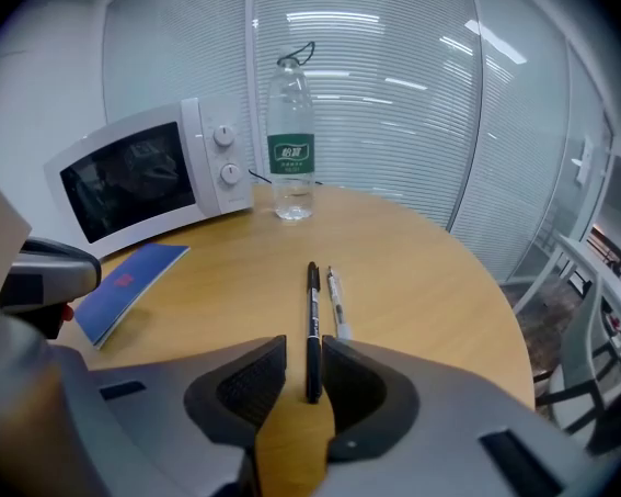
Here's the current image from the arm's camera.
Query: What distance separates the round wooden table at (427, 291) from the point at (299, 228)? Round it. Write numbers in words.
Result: twenty-three centimetres
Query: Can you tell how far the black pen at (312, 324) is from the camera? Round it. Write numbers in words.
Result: fourteen centimetres
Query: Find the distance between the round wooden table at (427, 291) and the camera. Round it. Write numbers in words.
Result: seventeen centimetres
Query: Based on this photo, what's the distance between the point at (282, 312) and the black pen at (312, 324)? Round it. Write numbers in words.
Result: four centimetres
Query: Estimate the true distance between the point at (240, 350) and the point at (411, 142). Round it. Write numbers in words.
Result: ninety-one centimetres
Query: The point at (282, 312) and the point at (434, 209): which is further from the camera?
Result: the point at (434, 209)
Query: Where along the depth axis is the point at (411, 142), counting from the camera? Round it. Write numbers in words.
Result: sixty-two centimetres
